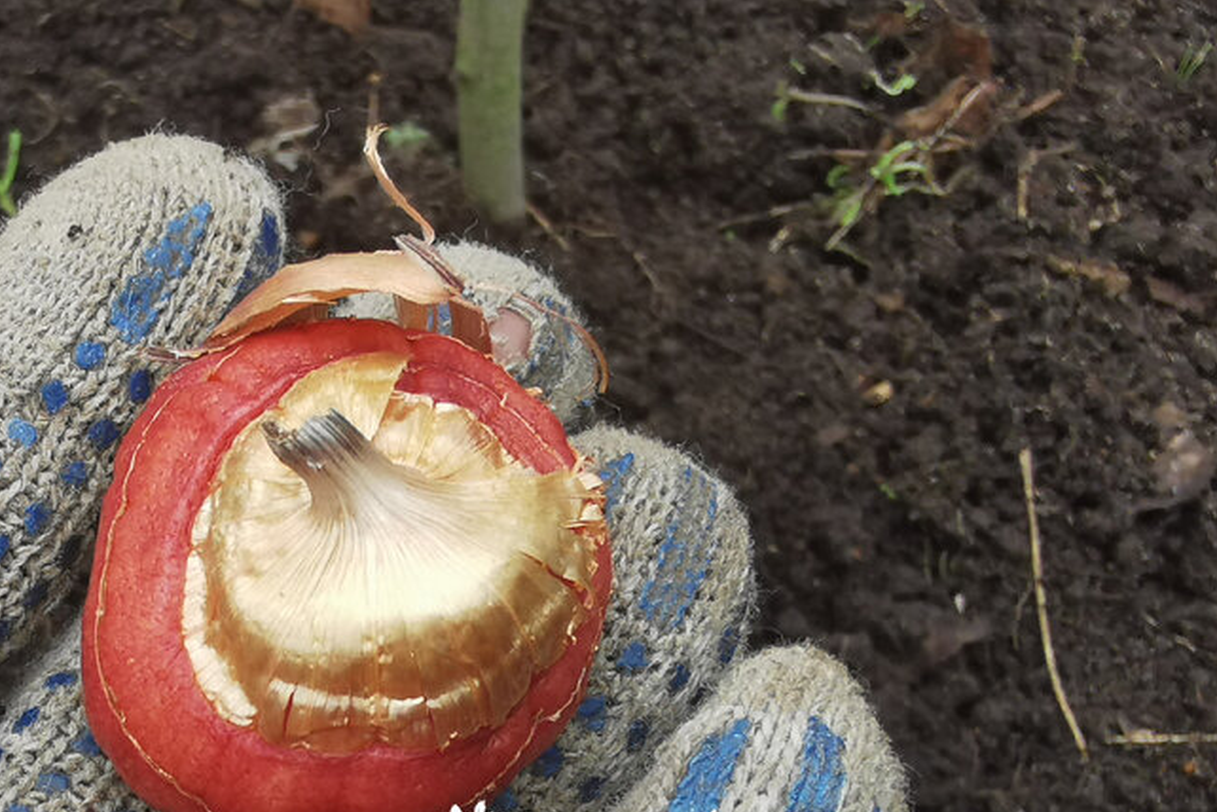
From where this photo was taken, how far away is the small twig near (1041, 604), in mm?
Around 440 millimetres.

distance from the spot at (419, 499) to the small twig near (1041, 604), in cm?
Close to 16.1 centimetres.

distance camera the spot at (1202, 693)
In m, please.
Approximately 0.431 metres.

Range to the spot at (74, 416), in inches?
Approximately 14.8 inches.

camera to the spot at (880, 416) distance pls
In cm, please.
Depth: 45.0 centimetres.

